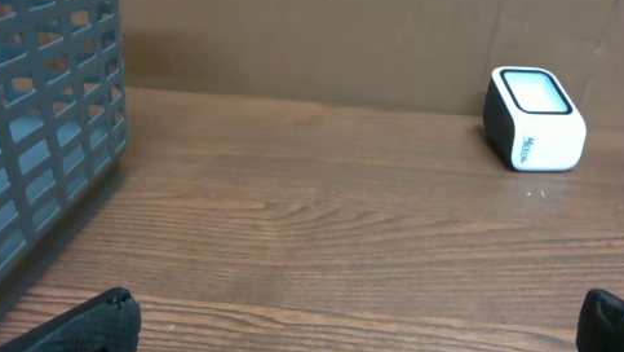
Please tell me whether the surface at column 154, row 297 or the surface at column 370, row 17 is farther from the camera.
My answer is the surface at column 370, row 17.

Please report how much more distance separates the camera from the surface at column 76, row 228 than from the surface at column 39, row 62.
Roughly 102 millimeters.

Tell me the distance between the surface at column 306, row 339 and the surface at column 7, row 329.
My estimate is 190 millimeters.

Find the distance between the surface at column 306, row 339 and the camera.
Maybe 282 millimeters.

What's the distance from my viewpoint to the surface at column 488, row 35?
533 millimeters, roughly.

